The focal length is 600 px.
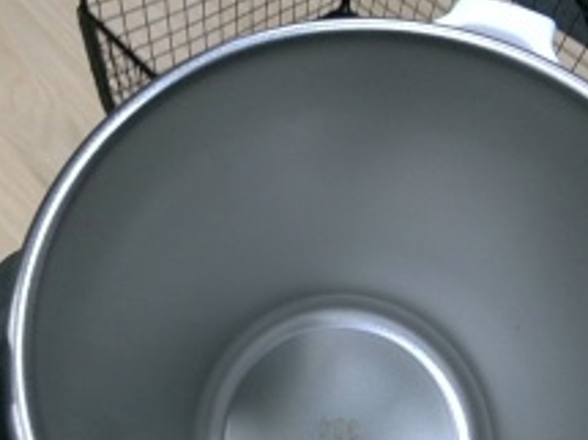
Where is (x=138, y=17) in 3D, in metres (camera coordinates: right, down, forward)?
(-0.114, -0.148, 0.438)

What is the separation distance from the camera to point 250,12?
450 millimetres

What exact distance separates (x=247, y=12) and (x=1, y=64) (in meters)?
0.176

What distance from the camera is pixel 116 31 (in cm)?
43.0

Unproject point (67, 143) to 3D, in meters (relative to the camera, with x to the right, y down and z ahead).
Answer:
(-0.140, -0.047, 0.371)

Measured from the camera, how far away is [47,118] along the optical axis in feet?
1.251

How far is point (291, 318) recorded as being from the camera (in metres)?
0.102

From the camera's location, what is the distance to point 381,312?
0.103 meters

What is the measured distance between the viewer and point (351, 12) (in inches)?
17.74

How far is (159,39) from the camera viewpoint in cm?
42.7

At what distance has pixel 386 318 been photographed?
0.103m

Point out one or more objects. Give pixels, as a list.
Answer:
- steel bowl (389, 301)
